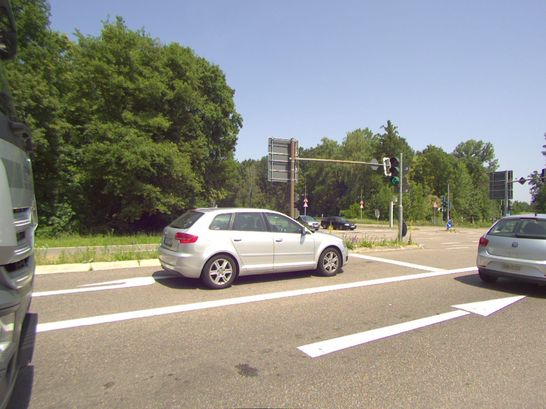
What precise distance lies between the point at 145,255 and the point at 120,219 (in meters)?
18.8

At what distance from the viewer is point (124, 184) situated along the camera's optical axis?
20.4 metres

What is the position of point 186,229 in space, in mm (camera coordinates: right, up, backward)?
(-1479, -405, -5714)

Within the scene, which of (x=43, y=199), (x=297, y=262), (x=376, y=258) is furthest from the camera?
(x=43, y=199)

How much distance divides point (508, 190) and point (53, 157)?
44.0 meters

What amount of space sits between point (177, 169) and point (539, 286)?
67.2 feet

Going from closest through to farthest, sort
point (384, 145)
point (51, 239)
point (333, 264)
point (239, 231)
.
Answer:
point (239, 231) → point (333, 264) → point (51, 239) → point (384, 145)

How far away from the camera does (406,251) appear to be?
11.3 meters

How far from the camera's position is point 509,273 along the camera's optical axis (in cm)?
615

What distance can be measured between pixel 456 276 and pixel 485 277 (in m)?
0.82

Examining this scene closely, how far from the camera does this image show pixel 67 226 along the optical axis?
21925 mm

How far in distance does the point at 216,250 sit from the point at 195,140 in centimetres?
2164

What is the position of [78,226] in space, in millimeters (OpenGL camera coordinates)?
(-13216, -1427, -22492)

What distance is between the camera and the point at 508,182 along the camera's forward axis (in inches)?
1514

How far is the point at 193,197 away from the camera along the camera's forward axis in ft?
96.7

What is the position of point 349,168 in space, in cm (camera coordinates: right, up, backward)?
(1785, 804, -7888)

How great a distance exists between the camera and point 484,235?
6599 millimetres

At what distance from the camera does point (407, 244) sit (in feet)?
42.7

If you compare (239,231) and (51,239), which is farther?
(51,239)

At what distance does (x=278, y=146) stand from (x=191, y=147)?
7023 millimetres

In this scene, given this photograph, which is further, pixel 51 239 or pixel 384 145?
pixel 384 145

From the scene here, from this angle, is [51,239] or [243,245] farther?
[51,239]

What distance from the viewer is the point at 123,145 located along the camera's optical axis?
68.3ft
